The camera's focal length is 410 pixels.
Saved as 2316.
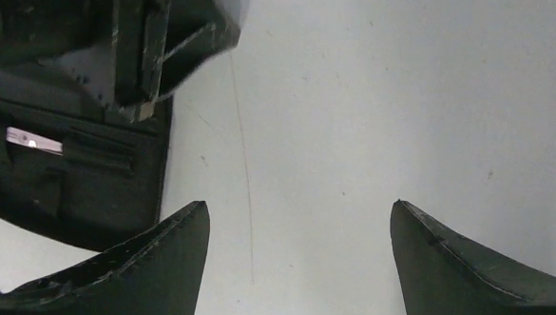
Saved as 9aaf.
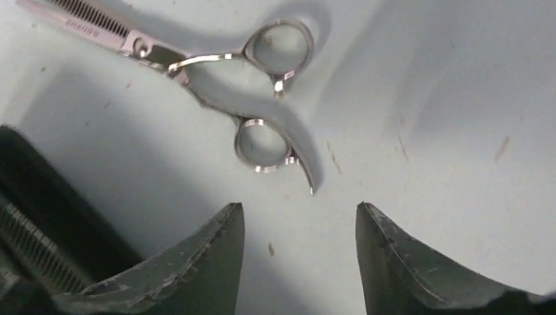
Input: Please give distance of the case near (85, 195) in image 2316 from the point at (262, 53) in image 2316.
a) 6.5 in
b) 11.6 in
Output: a) 6.5 in
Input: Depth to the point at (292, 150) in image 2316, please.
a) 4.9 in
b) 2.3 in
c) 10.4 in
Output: c) 10.4 in
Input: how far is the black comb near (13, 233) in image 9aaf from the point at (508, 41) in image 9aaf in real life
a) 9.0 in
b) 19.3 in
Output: a) 9.0 in
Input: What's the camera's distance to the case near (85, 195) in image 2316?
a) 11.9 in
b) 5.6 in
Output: a) 11.9 in
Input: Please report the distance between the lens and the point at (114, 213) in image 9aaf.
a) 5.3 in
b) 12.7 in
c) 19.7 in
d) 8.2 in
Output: d) 8.2 in
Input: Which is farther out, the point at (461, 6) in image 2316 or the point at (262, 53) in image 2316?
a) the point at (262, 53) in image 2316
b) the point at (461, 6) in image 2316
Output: a) the point at (262, 53) in image 2316
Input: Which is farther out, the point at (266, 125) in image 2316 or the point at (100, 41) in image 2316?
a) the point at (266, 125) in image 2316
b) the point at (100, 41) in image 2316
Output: a) the point at (266, 125) in image 2316
